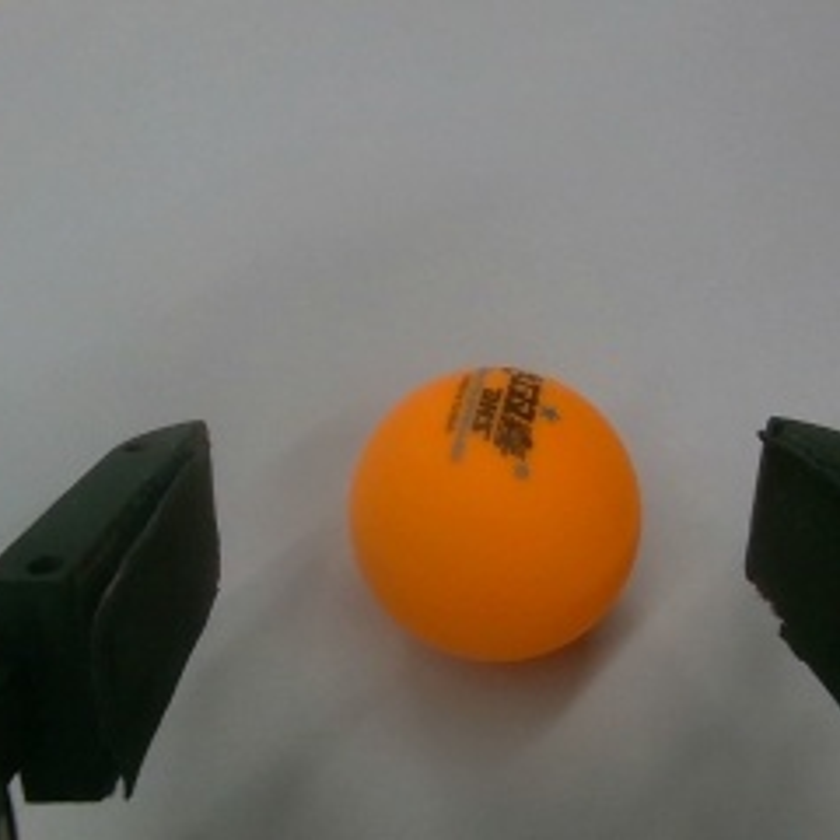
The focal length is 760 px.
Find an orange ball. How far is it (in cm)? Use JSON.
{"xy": [495, 502], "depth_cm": 8.8}
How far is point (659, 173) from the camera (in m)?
0.18
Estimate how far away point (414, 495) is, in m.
0.09
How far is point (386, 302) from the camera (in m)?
0.16
